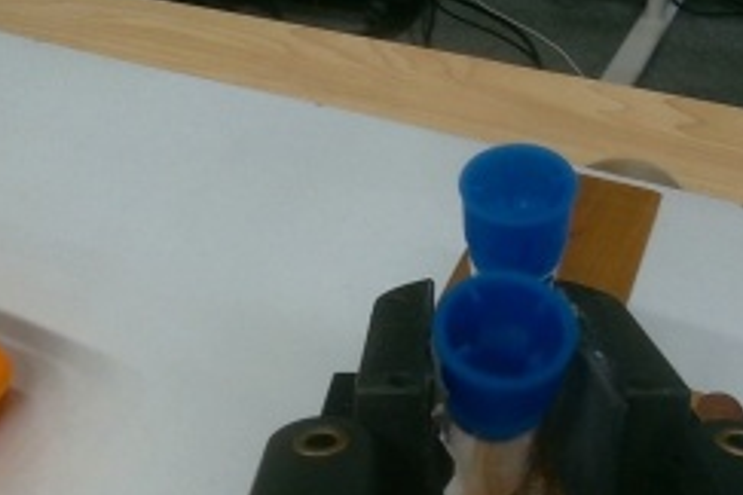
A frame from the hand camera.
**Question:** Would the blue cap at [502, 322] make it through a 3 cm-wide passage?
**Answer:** yes

